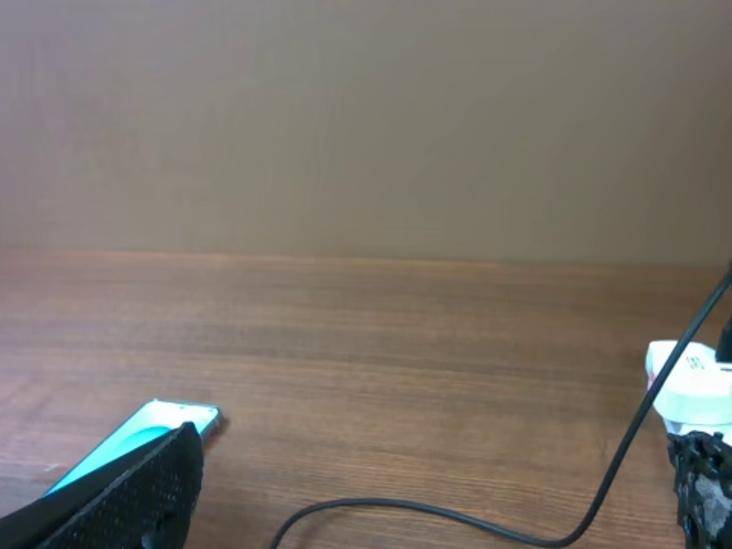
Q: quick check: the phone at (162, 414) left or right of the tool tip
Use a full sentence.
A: The phone at (162, 414) lies to the gripper's left.
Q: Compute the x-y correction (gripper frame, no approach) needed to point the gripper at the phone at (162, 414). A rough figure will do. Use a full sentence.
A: The in-plane displacement from the gripper axis to the phone at (162, 414) amounts to 22 centimeters to the left and 18 centimeters down.
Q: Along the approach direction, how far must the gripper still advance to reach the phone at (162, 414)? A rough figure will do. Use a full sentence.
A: For the fingertips to be even with the phone at (162, 414), the arm must advance 22 centimeters.
